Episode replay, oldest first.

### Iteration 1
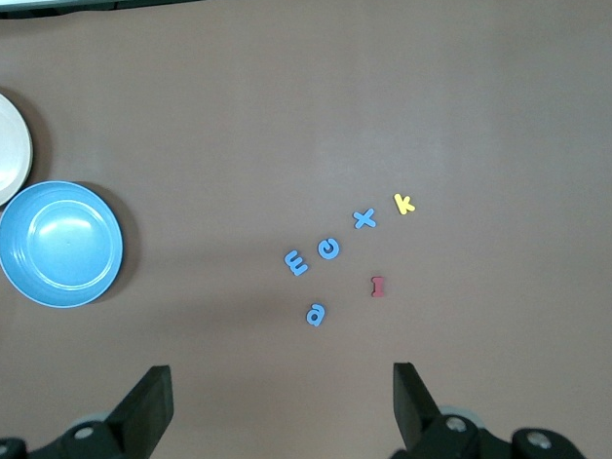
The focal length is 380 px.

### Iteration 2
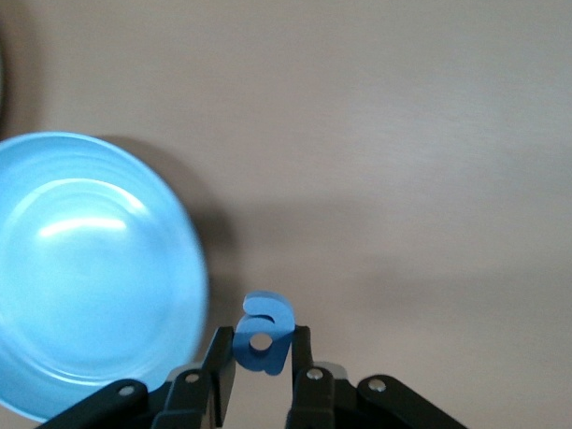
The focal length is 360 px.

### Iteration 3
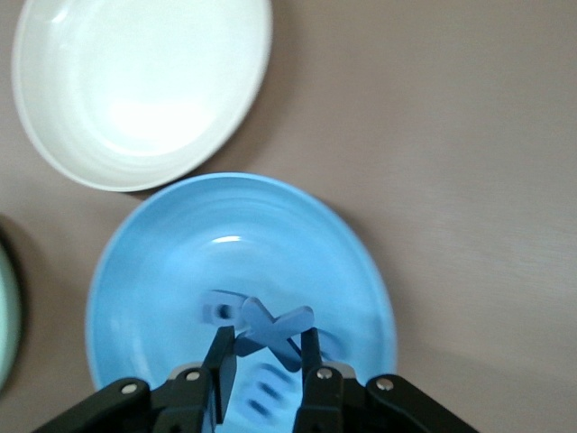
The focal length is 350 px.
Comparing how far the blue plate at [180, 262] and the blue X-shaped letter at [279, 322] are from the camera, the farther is the blue plate.
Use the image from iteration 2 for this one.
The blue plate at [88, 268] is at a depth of 26 cm.
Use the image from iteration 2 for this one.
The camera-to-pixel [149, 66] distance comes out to 25 cm.
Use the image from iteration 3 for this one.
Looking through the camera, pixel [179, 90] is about 25 cm away.
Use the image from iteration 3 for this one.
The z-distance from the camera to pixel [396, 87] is 22 cm.
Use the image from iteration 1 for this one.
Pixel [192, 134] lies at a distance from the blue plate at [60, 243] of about 27 cm.
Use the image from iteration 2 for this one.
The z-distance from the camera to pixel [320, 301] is 25 cm.
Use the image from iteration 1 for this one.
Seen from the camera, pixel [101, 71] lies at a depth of 58 cm.
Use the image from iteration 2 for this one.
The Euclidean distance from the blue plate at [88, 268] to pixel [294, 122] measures 18 cm.
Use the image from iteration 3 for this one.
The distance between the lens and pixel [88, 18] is 28 cm.
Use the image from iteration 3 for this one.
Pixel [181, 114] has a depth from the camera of 25 cm.
